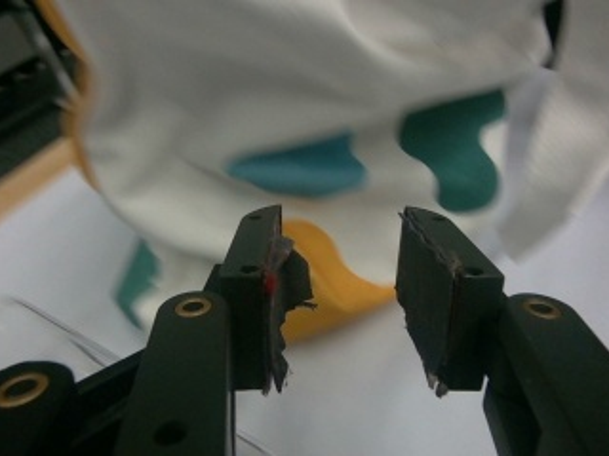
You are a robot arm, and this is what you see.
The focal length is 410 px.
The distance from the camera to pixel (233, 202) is 8.3 inches.
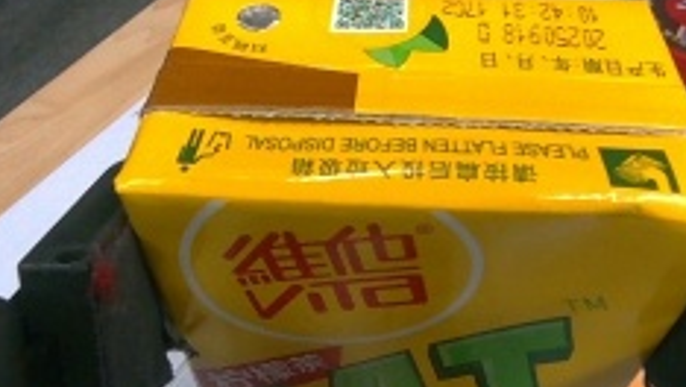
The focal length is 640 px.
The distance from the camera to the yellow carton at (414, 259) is 3.0 inches.
